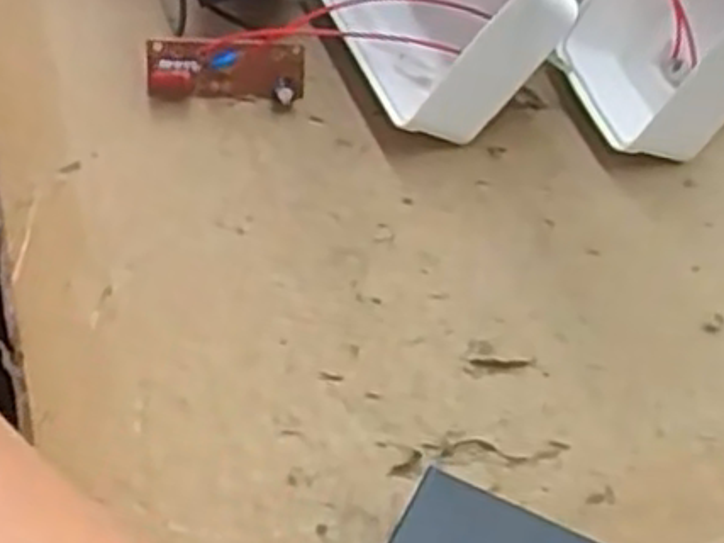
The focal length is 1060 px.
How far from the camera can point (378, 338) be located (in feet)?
0.810

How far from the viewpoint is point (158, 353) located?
23.9 cm

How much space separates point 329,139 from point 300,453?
10.4cm

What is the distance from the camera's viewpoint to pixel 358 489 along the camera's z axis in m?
0.220

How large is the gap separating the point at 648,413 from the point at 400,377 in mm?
55

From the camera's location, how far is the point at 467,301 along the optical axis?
0.257 m

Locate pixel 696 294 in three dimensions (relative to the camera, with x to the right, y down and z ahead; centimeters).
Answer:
(8.3, 0.6, 26.2)

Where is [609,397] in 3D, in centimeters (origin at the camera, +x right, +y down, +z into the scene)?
(5.6, 2.8, 24.1)

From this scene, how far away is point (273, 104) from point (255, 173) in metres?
0.028

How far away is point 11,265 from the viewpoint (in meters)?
0.258

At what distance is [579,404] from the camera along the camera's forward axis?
0.782 ft

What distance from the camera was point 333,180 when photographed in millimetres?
285

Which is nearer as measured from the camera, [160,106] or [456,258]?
[456,258]

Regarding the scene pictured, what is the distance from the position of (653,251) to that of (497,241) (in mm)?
40

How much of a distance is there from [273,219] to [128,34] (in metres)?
0.093

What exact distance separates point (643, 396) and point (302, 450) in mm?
78

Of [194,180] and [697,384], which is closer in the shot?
[697,384]

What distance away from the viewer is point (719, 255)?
10.73 inches

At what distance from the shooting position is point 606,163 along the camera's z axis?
11.63 inches

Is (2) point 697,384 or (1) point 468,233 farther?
(1) point 468,233

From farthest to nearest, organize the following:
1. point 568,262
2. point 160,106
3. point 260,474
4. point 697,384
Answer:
point 160,106 > point 568,262 > point 697,384 > point 260,474

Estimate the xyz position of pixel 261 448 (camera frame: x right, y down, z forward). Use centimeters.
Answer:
(-2.1, 3.7, 22.5)

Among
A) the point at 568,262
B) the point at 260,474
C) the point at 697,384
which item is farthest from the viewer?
the point at 568,262
